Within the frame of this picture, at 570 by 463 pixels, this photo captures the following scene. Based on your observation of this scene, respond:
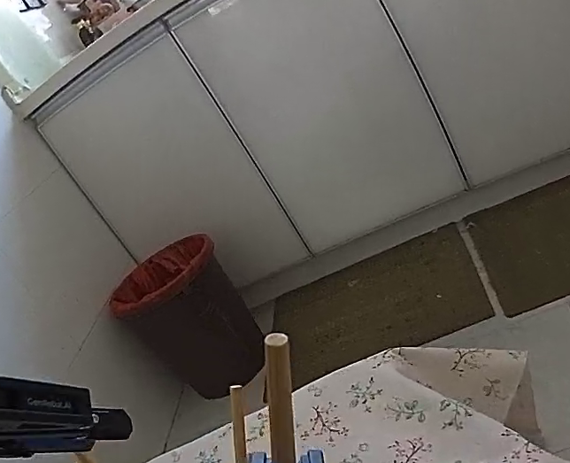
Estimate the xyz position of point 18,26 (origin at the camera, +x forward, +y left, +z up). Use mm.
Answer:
(1259, 692, 576)

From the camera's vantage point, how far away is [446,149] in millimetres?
1152

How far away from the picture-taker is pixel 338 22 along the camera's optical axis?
1041 millimetres

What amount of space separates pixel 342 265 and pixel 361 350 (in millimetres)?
310

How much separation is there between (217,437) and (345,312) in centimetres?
62.3

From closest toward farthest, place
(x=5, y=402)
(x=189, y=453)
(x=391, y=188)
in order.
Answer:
(x=5, y=402) < (x=189, y=453) < (x=391, y=188)

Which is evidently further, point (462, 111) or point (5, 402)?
point (462, 111)

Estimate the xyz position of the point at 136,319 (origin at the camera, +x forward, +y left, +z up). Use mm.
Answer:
(1061, 299, -170)

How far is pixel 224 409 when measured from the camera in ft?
3.677

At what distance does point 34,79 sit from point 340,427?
3.664 ft

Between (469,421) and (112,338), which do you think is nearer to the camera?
(469,421)

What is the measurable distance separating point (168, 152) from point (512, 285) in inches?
30.52

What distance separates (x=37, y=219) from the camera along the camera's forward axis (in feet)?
3.517

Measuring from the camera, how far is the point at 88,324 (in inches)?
42.59

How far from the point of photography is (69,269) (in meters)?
1.105

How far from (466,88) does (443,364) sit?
2.306 feet

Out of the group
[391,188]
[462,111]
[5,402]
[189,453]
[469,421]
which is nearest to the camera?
[5,402]

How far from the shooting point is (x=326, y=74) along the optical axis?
3.593ft

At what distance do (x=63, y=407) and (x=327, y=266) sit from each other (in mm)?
1122

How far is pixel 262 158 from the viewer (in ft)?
3.915

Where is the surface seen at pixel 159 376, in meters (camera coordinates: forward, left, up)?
(1.214, 0.293, -0.331)

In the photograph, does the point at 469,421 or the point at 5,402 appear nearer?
the point at 5,402

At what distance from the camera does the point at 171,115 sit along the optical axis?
45.53 inches
